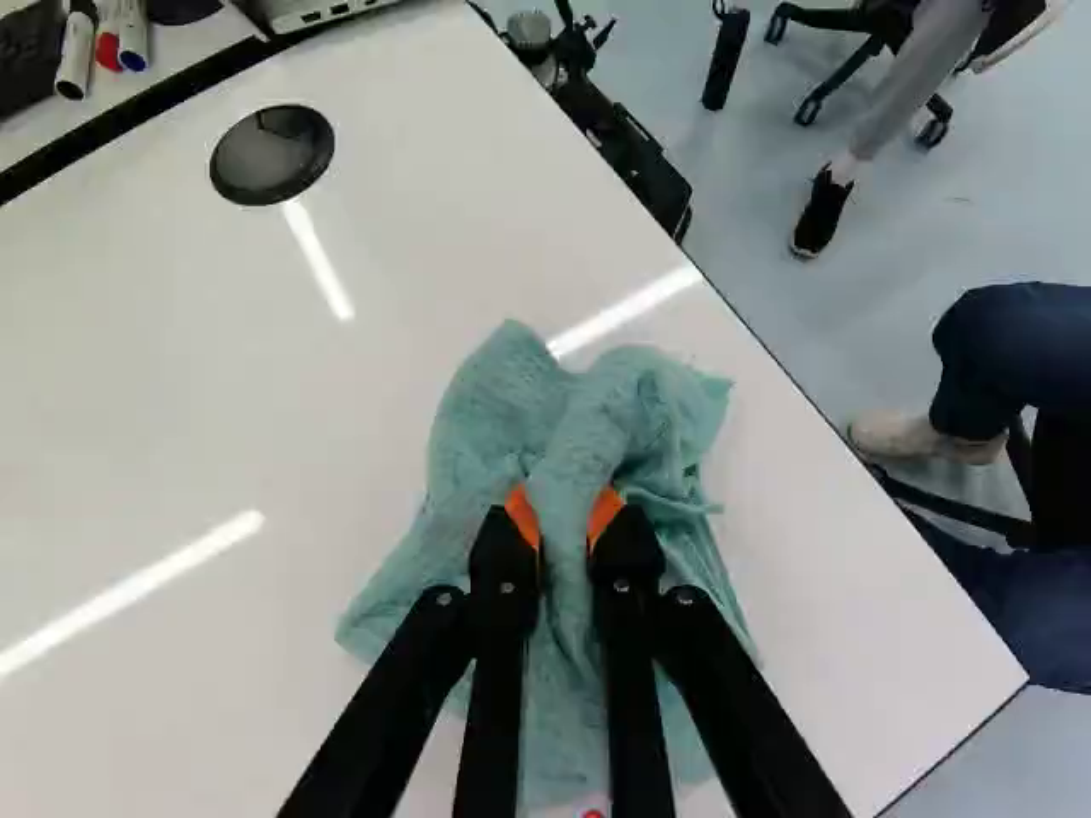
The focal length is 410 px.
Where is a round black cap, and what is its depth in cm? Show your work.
Position in the image: (273, 154)
Opposite edges: (215, 190), (328, 122)
Size in the image = sqrt((328 - 215)**2 + (190 - 122)**2) = 132 px
True size ~ 9.0 cm
Depth = focal length * true size / size in the image = 410 * 9.0 / 132 = 28.0 cm
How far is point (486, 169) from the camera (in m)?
0.276
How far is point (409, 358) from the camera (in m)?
0.240
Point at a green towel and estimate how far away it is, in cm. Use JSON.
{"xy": [495, 409], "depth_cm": 18.0}
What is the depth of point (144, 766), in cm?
18.4
